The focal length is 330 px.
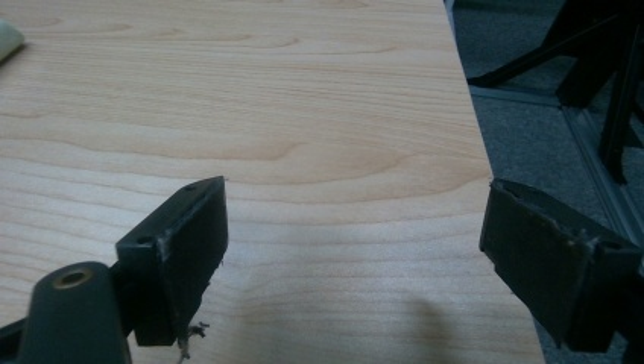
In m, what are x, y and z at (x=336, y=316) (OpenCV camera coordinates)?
(0.005, 0.046, 0.113)

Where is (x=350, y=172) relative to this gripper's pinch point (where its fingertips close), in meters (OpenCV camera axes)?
(0.004, -0.011, 0.040)

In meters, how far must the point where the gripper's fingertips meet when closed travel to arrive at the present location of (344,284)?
0.031

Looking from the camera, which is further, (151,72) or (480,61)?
(480,61)

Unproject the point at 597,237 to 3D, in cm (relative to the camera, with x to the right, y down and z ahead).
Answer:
(5.3, 1.1, 6.3)

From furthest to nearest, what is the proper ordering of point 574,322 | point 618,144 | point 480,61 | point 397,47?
point 480,61 → point 618,144 → point 397,47 → point 574,322

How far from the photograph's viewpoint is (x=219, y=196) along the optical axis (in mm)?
89

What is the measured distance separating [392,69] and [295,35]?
0.073m

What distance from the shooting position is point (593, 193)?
0.932 meters

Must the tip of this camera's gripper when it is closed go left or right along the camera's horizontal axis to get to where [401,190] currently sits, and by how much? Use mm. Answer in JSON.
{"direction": "right", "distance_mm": 27}

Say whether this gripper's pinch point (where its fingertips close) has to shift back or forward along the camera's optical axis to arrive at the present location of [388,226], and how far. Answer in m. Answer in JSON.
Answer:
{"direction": "forward", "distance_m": 0.023}

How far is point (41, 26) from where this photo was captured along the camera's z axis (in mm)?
224

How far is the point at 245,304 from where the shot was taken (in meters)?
0.114

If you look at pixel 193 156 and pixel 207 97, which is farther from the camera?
pixel 207 97

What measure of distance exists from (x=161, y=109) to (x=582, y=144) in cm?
125.3

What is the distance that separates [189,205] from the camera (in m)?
0.076

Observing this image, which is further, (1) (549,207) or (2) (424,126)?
(2) (424,126)

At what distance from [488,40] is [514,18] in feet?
0.922

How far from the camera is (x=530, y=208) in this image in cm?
7.6

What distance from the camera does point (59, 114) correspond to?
0.170 meters

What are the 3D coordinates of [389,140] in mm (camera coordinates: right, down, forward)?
(34, -21, 166)

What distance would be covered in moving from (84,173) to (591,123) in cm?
139.5

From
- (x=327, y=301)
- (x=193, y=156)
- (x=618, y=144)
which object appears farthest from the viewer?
(x=618, y=144)

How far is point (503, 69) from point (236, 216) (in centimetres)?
130.5

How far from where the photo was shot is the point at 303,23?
24.0 cm

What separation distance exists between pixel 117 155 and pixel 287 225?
0.294 feet

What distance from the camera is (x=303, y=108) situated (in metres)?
0.180
